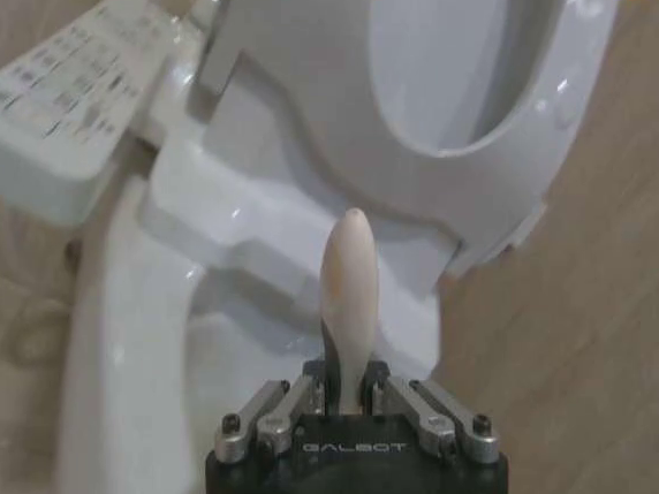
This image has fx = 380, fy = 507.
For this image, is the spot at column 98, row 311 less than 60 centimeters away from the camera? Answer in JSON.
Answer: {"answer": true}
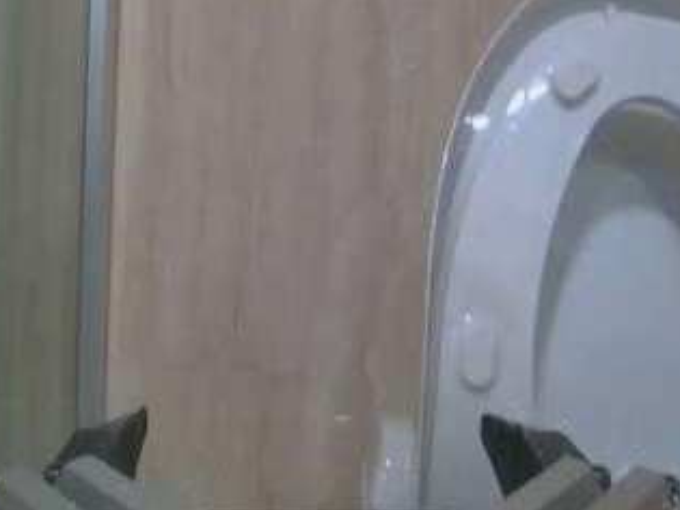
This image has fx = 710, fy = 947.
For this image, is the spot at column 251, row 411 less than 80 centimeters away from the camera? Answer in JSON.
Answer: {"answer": false}
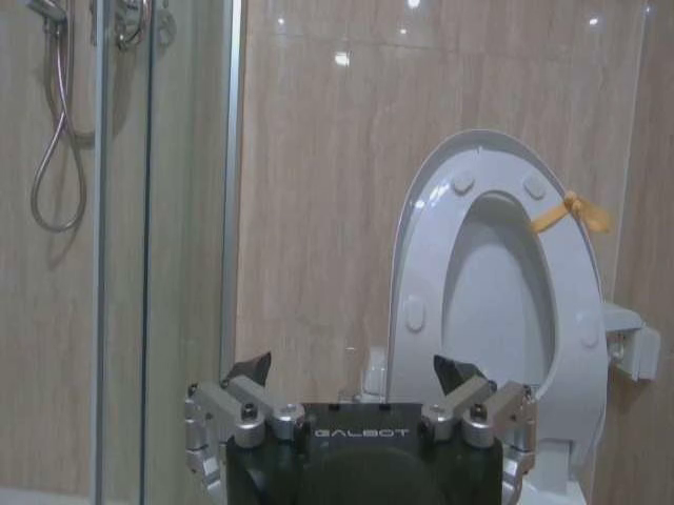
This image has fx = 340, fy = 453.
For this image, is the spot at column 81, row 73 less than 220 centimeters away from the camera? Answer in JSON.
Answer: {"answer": true}
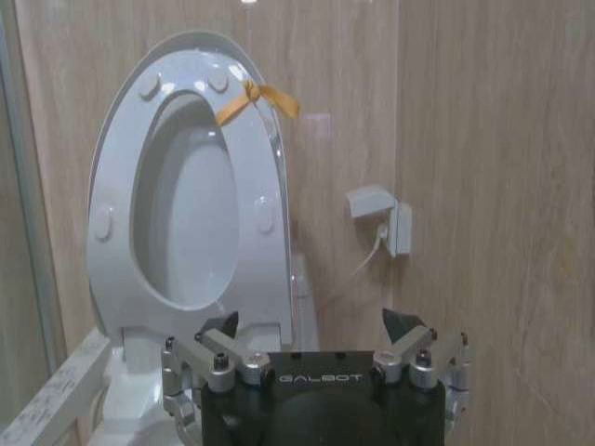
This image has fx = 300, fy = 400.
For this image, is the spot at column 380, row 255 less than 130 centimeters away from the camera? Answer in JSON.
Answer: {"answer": true}
